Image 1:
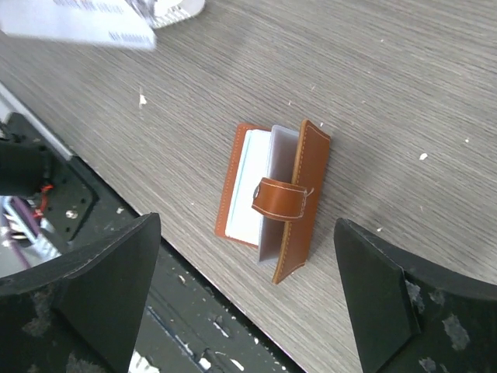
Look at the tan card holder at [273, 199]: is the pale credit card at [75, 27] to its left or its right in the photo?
left
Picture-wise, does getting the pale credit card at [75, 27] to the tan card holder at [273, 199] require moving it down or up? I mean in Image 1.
down
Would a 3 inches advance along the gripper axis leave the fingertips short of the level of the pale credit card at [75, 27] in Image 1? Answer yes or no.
yes
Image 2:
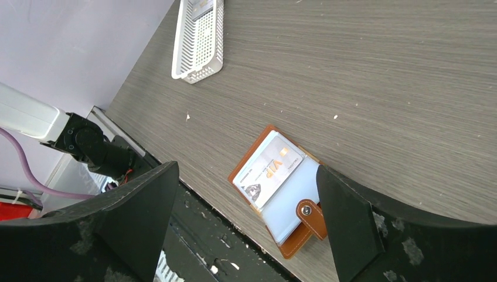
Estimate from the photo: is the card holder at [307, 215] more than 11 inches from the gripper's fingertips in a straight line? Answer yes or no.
no
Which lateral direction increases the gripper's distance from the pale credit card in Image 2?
left
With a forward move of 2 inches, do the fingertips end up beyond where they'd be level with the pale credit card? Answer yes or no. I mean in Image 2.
no
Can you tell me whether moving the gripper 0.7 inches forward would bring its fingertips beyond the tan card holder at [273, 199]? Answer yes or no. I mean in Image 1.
no
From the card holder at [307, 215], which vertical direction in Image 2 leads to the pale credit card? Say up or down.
up
